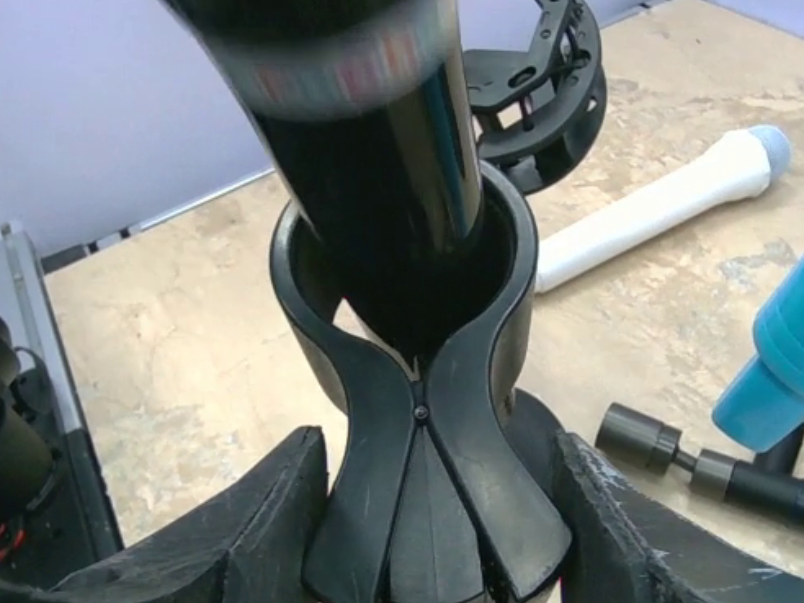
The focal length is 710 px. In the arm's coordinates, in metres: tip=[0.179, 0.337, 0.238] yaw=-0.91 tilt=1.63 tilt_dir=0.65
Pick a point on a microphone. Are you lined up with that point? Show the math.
Microphone: pixel (744, 162)
Spot straight below the gripper: (438, 486)
Gap right in the image ≈ 0.191 m
Gap up in the image ≈ 0.367 m
Image right, in the arm's axes = (cos(yaw), sin(yaw)) = (cos(-0.91), sin(-0.91)) = (0.614, -0.790)
Image up, in the arm's axes = (-sin(yaw), cos(yaw)) = (0.790, 0.614)
Move = gap right · image right + gap up · image up = 0.191 · (0.614, -0.790) + 0.367 · (0.790, 0.614) = (0.407, 0.074) m
New position = tip + move = (0.179, 0.337) + (0.407, 0.074) = (0.586, 0.411) m
Length of the move = √(0.407² + 0.074²) = 0.414 m
Lined up (within 0.02 m)? 0.414 ≥ 0.02, so no
